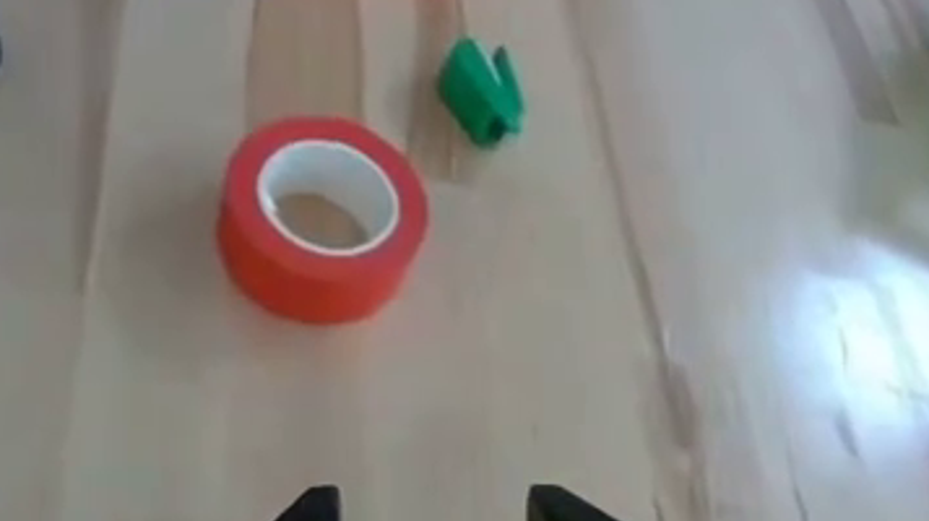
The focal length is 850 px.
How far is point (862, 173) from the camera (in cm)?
36.7
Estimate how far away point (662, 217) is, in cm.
32.1
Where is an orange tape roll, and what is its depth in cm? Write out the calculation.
Position in the image: (321, 157)
Opposite edges: (222, 220), (425, 220)
Span in the image = 425 - 222 = 203 px
Real span ≈ 6.0 cm
Distance = focal length × real span / span in the image = 850 × 6.0 / 203 = 25.1 cm
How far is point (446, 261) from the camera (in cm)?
28.3
